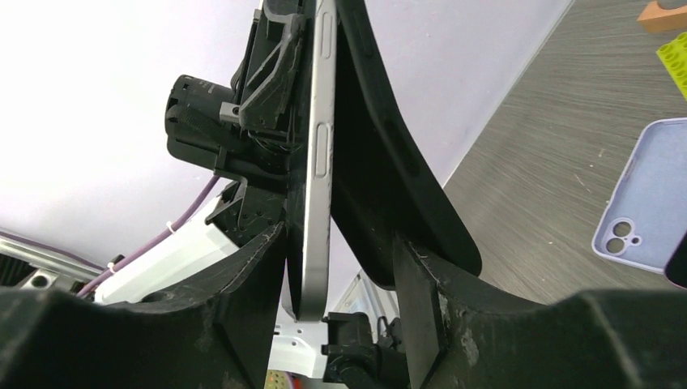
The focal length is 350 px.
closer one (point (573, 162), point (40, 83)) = point (573, 162)
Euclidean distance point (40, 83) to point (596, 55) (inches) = 33.7
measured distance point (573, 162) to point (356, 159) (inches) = 16.1
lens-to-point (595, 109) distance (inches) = 17.2
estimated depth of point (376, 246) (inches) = 6.0
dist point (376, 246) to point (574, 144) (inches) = 16.3
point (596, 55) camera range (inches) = 18.8
